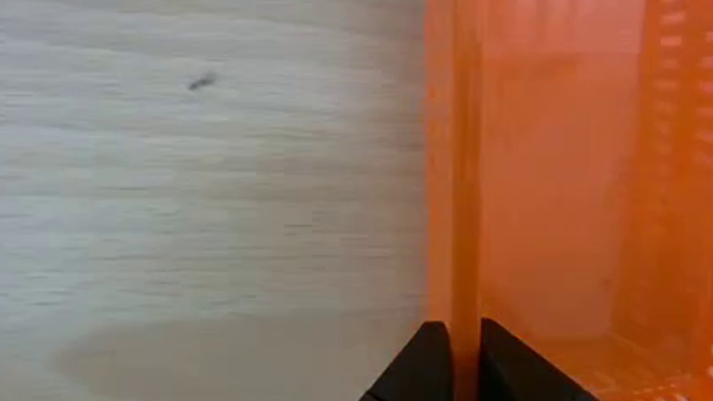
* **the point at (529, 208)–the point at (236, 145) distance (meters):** 0.094
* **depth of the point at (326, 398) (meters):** 0.194
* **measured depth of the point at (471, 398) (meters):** 0.087
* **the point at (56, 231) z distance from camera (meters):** 0.183
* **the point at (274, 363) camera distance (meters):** 0.191
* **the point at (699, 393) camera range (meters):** 0.171
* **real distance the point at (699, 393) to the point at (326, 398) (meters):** 0.125
